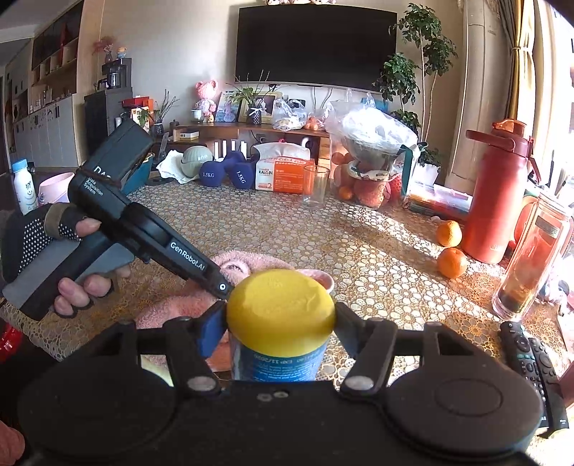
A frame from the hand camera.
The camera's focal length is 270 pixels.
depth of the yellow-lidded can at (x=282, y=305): 11cm
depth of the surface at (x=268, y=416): 5cm
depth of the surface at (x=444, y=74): 127cm
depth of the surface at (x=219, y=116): 204cm
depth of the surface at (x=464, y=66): 111cm
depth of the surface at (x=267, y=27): 152cm
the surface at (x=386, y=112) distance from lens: 166cm
